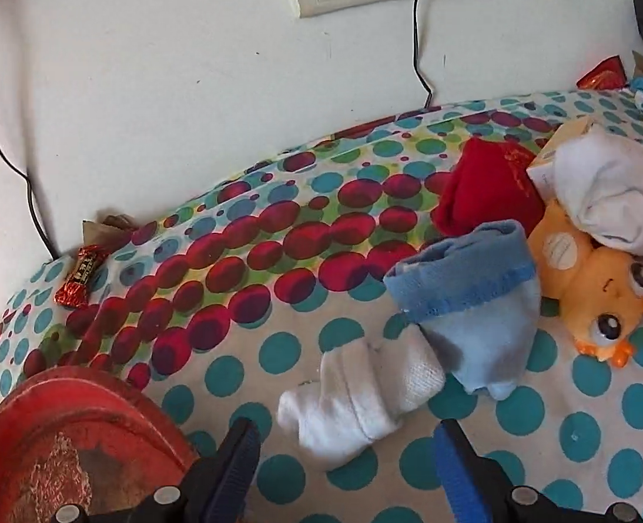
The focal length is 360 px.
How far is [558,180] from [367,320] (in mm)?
120

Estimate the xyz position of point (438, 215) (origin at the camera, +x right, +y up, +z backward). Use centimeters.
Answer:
(6.5, 2.7, -19.4)

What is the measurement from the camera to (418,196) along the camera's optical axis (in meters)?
0.239

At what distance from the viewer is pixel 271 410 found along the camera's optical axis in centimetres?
16.9

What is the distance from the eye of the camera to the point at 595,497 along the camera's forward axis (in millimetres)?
99

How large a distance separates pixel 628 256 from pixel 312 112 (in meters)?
0.255

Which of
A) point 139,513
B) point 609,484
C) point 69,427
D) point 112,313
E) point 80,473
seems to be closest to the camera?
point 139,513

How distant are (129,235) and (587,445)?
0.374 m

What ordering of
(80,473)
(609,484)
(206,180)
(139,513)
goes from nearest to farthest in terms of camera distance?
(139,513), (609,484), (80,473), (206,180)

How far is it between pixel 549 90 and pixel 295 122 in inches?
11.03

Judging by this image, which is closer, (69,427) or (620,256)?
(620,256)

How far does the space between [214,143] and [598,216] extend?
276mm

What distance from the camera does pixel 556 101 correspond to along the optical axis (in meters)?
0.291

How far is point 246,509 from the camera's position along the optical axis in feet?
0.455

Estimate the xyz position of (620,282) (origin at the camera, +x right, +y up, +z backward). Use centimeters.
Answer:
(13.1, -0.2, -11.9)

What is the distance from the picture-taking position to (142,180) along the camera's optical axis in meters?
0.287

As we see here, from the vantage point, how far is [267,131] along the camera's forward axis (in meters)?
0.294

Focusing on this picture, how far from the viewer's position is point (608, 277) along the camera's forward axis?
0.404ft

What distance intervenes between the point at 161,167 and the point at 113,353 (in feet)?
0.520

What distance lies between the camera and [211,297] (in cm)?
22.8

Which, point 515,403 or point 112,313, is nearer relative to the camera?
point 515,403

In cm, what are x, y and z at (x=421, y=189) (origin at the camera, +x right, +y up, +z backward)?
(6.8, 5.2, -24.3)
